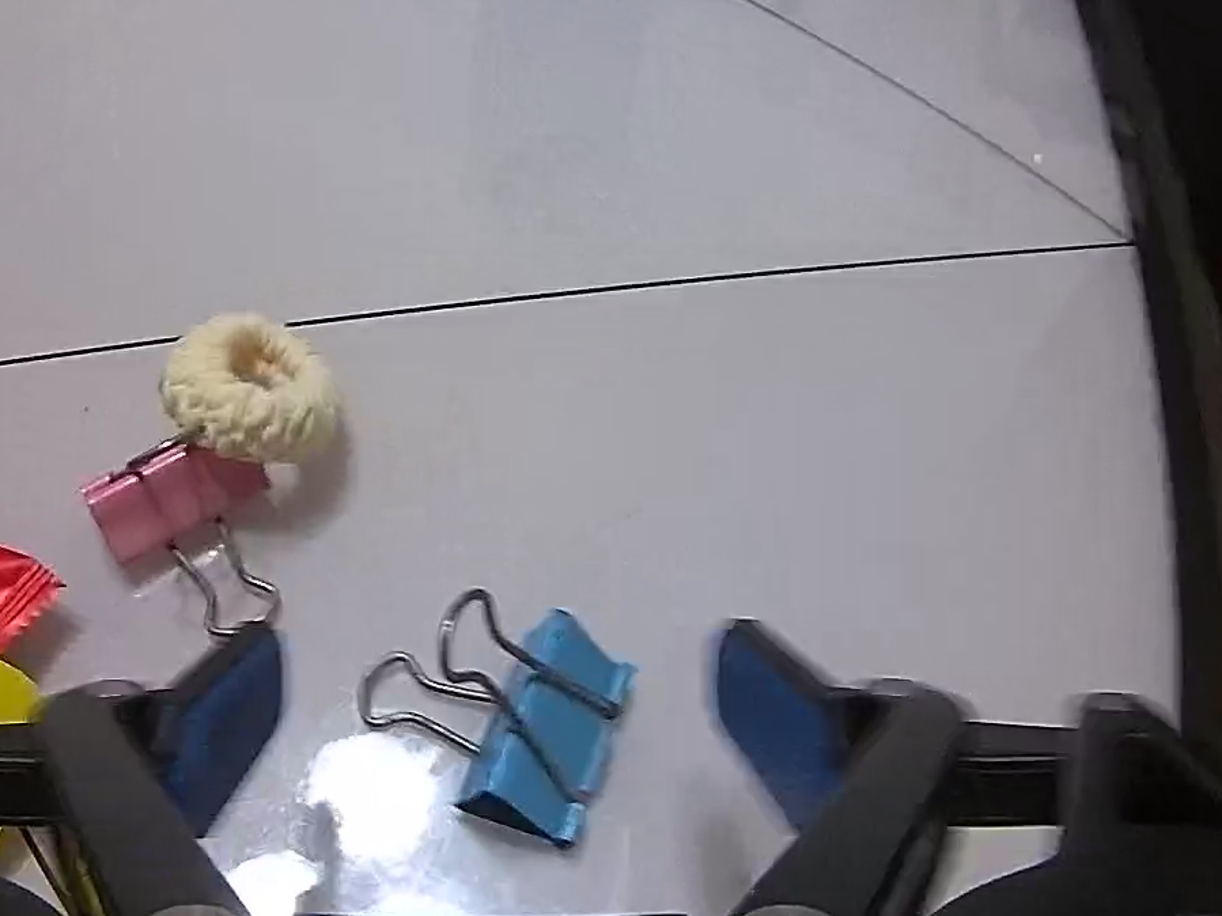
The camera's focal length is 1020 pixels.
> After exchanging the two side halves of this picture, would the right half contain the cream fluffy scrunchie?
yes
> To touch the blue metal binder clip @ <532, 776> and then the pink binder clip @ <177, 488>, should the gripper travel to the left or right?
left
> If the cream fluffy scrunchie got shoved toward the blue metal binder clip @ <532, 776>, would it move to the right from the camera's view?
yes
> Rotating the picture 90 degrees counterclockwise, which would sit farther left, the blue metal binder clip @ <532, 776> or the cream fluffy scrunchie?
the cream fluffy scrunchie
